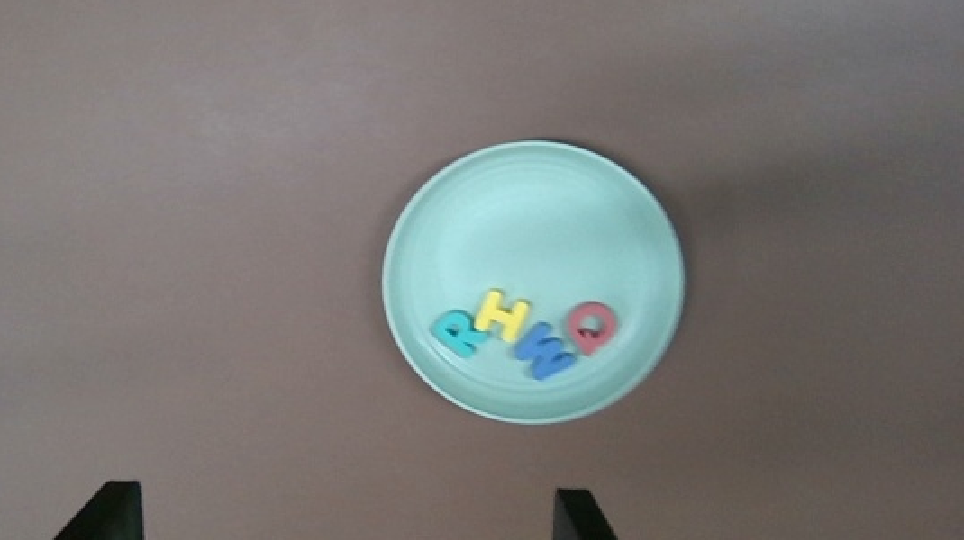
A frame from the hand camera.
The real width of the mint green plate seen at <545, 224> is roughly 8.0 inches.
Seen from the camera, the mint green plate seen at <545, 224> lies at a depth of 19.2 inches.
